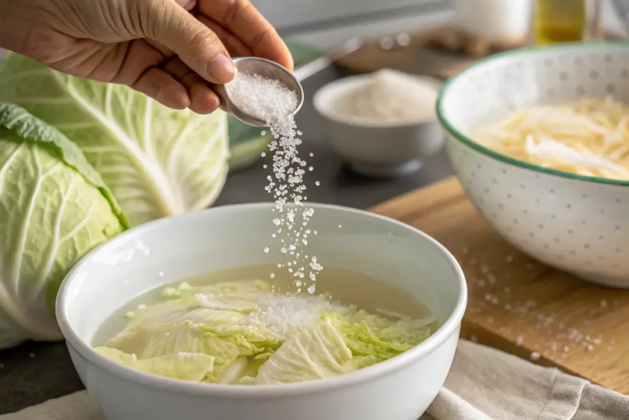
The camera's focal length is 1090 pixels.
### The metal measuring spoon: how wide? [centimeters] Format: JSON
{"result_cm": 4.0}

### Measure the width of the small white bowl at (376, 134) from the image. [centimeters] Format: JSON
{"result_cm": 9.2}

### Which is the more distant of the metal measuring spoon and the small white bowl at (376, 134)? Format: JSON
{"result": "small white bowl"}

